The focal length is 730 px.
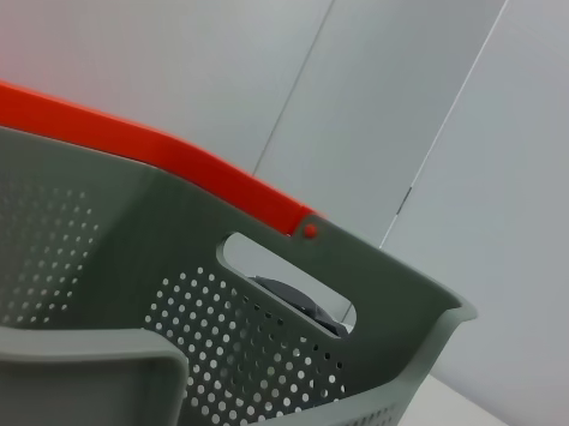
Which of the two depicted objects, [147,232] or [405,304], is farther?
[147,232]

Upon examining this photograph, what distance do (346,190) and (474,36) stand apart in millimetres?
253

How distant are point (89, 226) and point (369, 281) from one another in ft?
0.62

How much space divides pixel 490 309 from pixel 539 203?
0.14 m

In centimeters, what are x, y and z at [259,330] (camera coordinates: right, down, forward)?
(-1.6, 7.9, 48.4)

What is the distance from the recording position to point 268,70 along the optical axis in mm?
624

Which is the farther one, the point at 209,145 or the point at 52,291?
the point at 209,145

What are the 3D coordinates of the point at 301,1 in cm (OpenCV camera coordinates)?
(1.4, -17.6, 61.6)

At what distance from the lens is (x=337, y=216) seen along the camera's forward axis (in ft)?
2.79

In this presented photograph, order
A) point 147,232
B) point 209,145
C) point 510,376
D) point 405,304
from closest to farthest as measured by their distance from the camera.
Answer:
point 405,304, point 147,232, point 209,145, point 510,376

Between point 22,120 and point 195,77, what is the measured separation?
173 mm

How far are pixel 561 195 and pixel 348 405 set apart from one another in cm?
66.9

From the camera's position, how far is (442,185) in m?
0.95

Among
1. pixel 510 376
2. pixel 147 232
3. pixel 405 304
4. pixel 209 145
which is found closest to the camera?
pixel 405 304

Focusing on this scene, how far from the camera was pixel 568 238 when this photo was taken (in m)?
0.87

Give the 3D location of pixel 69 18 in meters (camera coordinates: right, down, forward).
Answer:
(-0.132, -0.119, 0.451)

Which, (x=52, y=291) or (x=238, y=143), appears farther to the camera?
(x=238, y=143)

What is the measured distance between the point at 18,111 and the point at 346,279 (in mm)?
217

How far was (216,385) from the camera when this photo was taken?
49.3 centimetres

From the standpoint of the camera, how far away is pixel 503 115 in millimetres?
906

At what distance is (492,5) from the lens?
2.948 feet

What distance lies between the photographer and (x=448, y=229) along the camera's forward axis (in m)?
0.95

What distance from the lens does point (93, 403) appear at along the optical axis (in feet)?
0.53
